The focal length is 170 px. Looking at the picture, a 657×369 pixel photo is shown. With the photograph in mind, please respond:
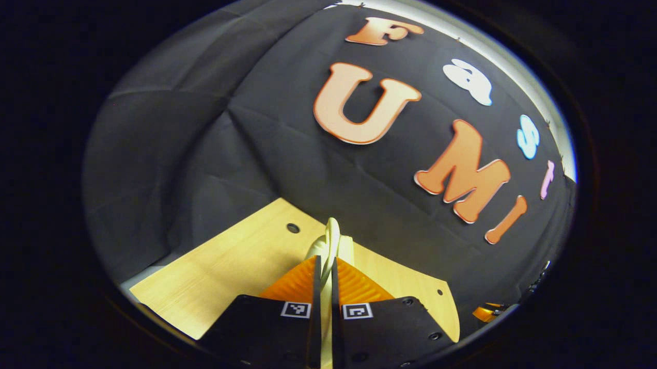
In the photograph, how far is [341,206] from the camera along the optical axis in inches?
24.41

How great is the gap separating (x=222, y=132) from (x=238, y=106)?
14.2 centimetres

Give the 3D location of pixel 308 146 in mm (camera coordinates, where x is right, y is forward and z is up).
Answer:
(-70, 568, 152)

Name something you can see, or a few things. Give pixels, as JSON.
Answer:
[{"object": "lid handle", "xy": [330, 238]}]

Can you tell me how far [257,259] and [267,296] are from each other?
37.3 centimetres

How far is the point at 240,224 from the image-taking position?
0.45 meters

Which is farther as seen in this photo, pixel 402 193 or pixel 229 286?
pixel 402 193

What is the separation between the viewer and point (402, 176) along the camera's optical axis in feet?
1.69

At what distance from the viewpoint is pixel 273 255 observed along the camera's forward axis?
1.360ft

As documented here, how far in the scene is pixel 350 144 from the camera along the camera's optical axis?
0.53 metres

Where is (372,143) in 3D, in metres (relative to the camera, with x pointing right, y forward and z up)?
(0.140, 0.504, 0.151)

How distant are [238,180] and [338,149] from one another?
1.441 ft

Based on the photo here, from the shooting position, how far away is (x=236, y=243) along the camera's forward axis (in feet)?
1.23

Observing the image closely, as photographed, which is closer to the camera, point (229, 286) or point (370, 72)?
point (229, 286)

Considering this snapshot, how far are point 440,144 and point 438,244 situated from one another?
1.577 feet

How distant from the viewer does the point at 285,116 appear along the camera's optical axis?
54.1 cm

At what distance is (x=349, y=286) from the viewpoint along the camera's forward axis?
0.09m
